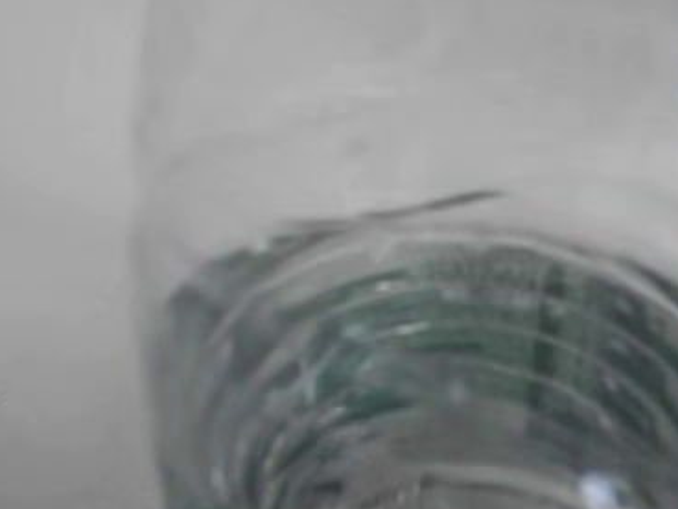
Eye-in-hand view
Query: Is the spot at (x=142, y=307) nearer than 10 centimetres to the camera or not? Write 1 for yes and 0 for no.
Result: 0
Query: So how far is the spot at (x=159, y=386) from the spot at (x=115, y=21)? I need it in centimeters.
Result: 18.3 centimetres
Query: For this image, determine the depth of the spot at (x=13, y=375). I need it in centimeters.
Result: 20.5 centimetres
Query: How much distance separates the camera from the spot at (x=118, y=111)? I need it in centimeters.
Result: 29.9 centimetres
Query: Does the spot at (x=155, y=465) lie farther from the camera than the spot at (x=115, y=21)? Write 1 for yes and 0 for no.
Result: 0
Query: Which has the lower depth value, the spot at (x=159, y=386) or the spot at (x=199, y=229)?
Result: the spot at (x=159, y=386)
